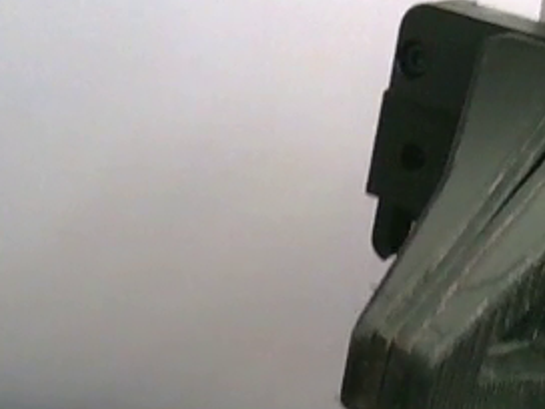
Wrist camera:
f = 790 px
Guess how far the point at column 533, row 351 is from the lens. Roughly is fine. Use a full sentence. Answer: Seen from the camera, the point at column 533, row 351 lies at a depth of 14cm.
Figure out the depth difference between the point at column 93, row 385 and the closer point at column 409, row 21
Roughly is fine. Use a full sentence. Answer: The camera's distance to the point at column 93, row 385 is greater than its distance to the point at column 409, row 21 by 58cm.
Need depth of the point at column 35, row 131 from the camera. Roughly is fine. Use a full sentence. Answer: The picture puts the point at column 35, row 131 at a depth of 67cm.
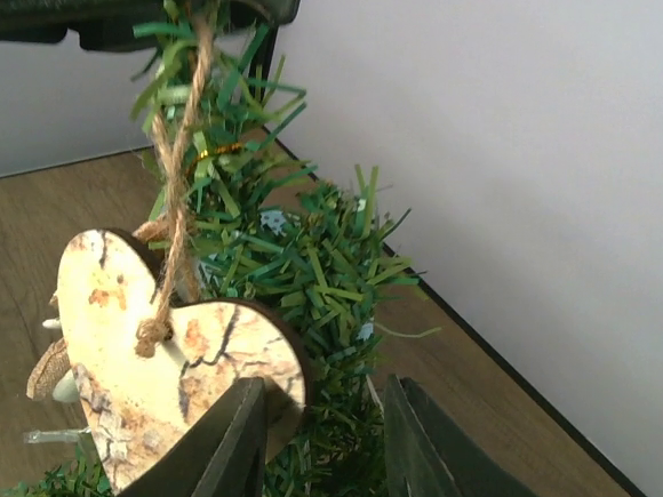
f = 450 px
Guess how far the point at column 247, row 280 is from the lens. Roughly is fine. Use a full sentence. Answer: Seen from the camera, the point at column 247, row 280 lies at a depth of 10cm.
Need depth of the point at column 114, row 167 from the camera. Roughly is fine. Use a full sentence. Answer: The picture puts the point at column 114, row 167 at a depth of 73cm.
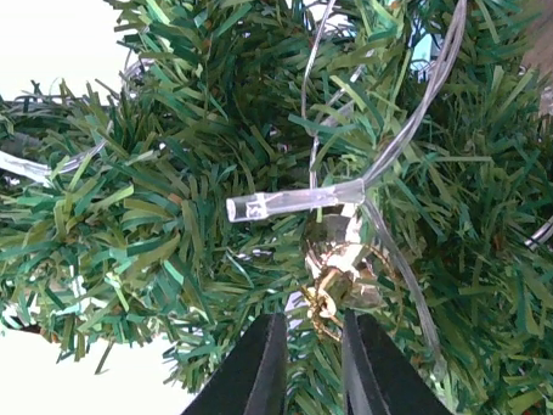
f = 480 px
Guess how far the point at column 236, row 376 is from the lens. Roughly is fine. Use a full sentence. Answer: Seen from the camera, the point at column 236, row 376 lies at a depth of 7cm.
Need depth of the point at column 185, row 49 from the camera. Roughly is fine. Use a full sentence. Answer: The picture puts the point at column 185, row 49 at a depth of 13cm.
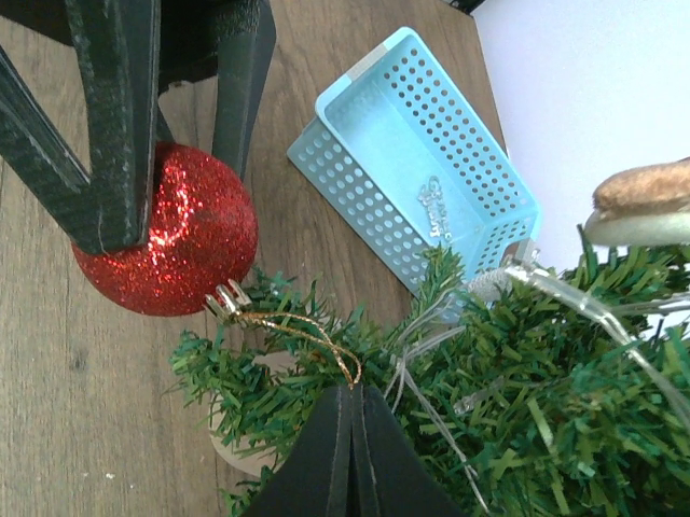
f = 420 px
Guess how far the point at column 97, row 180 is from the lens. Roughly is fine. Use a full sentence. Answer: Seen from the camera, the point at column 97, row 180 lies at a depth of 9cm.
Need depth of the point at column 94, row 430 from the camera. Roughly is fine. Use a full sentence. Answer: The picture puts the point at column 94, row 430 at a depth of 29cm.
